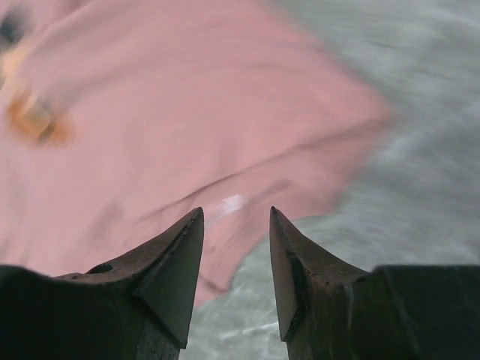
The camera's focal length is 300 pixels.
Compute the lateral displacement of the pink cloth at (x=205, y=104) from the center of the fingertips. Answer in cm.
2.6cm to the left.

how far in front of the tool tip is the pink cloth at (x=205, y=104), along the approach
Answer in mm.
108mm.

